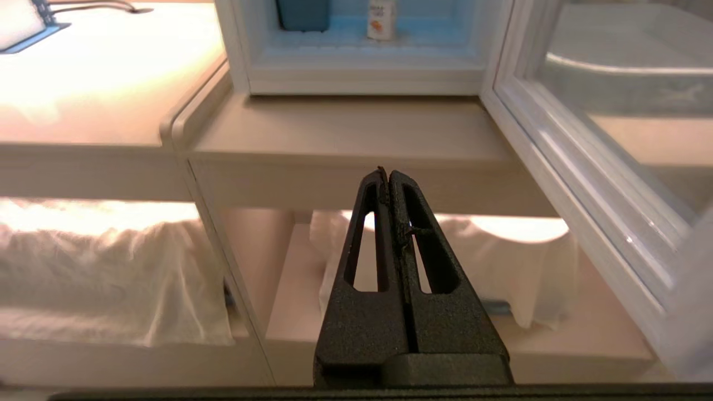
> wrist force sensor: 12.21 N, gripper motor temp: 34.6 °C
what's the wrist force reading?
12.21 N
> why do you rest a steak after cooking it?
So it keeps more of its juices when cut
> Could you check which is nearer to the camera, pixel (189, 104) or pixel (226, 216)? Answer in a sentence.
Pixel (189, 104) is closer to the camera.
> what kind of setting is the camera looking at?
Pale counters with open shelves underneath
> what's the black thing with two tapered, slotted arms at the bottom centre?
It's the gripper, with its two fingers pointing forward.
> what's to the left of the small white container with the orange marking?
A dark container
> Which is at less depth: pixel (121, 290) or the spot @ (382, 19)? Tell me briefly.
Should be the spot @ (382, 19).
> camera to pixel (103, 180) distance pls
Measure in millimeters. Roughly is fine. Tell me briefly.
485 mm, roughly.
